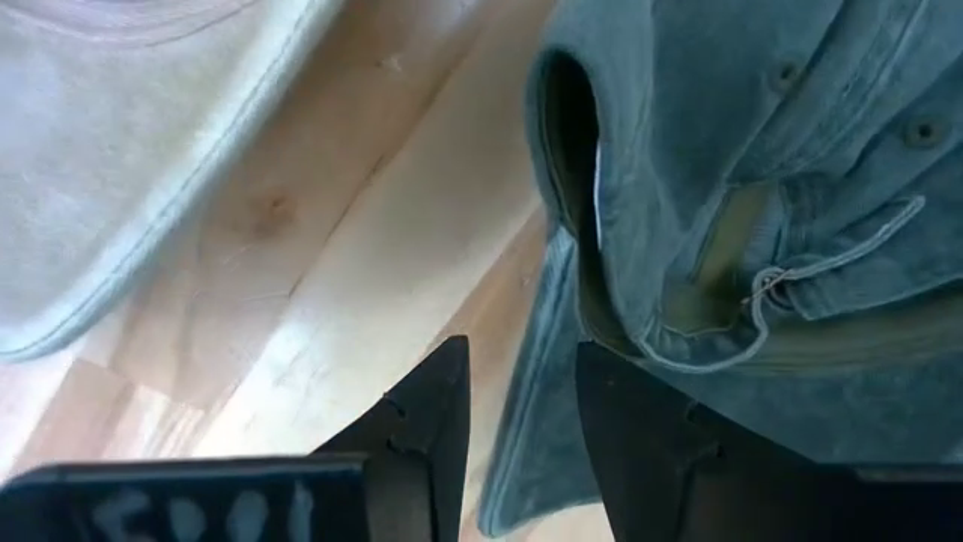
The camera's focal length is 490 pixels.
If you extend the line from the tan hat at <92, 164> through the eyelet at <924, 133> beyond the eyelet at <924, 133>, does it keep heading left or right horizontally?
right
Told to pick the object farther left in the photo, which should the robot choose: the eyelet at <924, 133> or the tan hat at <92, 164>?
the tan hat
